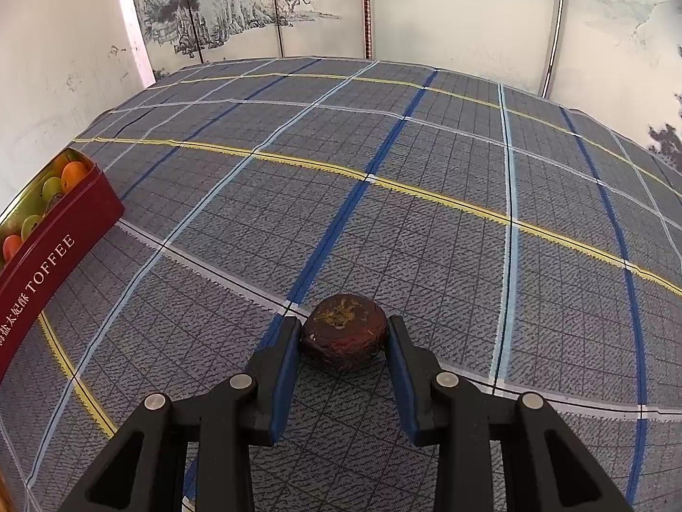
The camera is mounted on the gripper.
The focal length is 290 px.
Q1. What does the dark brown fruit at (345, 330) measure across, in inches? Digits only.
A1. 1.1

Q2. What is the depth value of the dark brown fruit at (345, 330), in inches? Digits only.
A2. 4.1

